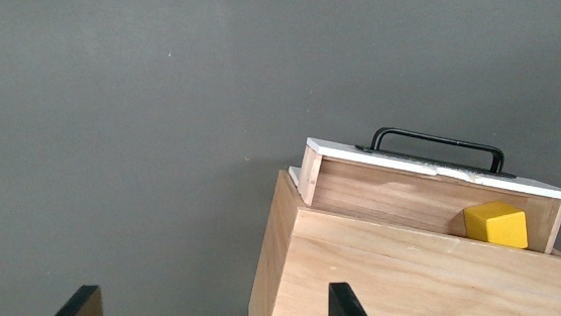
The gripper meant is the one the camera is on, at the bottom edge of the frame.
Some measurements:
Q: How far would my fingertips travel in a straight line to get to the yellow block? (in mm)
A: 447 mm
